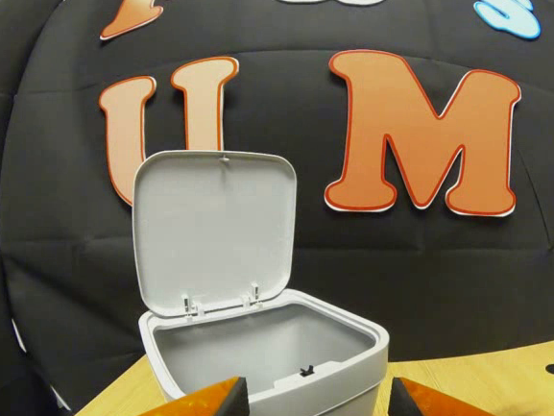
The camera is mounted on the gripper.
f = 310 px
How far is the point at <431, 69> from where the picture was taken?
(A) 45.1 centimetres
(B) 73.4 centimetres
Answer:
(A) 45.1 centimetres
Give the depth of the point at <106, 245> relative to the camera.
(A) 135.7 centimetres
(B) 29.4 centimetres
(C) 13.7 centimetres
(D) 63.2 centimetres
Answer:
(D) 63.2 centimetres
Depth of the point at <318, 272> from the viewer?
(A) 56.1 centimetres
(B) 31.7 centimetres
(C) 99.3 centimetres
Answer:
(A) 56.1 centimetres
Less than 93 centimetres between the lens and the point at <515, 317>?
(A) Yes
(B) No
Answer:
(A) Yes
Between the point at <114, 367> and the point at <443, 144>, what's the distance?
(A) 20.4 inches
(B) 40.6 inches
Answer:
(B) 40.6 inches
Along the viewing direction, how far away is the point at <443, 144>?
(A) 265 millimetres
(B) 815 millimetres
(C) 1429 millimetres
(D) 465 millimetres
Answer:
(D) 465 millimetres
